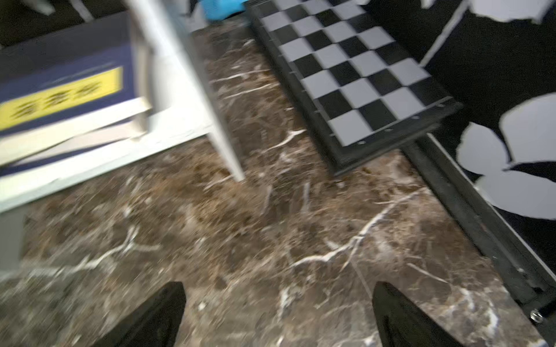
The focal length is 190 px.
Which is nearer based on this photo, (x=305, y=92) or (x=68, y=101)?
(x=68, y=101)

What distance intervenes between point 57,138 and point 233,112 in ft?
0.716

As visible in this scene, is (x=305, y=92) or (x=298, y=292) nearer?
(x=298, y=292)

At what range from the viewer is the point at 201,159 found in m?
0.301

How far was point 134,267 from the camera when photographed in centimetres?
24.9

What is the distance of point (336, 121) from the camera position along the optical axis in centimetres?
25.9

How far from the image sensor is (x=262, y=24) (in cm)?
34.3

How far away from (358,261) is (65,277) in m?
0.371

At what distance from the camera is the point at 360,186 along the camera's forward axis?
267mm

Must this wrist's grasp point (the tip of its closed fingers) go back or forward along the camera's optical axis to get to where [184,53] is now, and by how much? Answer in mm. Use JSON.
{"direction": "forward", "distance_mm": 33}

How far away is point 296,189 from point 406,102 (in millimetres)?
183

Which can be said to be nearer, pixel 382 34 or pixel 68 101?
pixel 68 101

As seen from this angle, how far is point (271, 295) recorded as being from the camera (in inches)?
8.93

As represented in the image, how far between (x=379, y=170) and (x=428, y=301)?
151 mm

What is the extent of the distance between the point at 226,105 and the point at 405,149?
295 mm

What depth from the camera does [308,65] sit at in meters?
0.299

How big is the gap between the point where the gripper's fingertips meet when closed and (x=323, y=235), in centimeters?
16.4

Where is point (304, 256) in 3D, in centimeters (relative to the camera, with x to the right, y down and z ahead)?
(3.6, 9.0, 24.0)

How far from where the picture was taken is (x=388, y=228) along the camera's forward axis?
0.245 meters

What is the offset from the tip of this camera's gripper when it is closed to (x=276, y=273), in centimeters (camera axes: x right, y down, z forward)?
(-0.3, 5.6, 14.1)

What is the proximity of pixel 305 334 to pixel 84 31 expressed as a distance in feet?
1.176

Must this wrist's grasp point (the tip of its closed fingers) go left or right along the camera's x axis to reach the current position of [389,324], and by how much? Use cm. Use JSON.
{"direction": "right", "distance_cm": 4.2}

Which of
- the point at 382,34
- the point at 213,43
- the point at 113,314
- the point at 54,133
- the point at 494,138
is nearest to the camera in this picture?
the point at 54,133

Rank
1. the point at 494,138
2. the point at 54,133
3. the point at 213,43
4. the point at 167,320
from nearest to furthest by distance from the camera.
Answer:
the point at 167,320, the point at 54,133, the point at 494,138, the point at 213,43

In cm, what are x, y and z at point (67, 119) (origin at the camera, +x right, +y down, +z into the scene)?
(-15.0, -4.0, 14.0)

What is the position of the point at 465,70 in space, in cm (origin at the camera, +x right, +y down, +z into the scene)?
(25.4, -13.5, 26.0)

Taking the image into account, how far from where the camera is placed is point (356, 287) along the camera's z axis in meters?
0.224
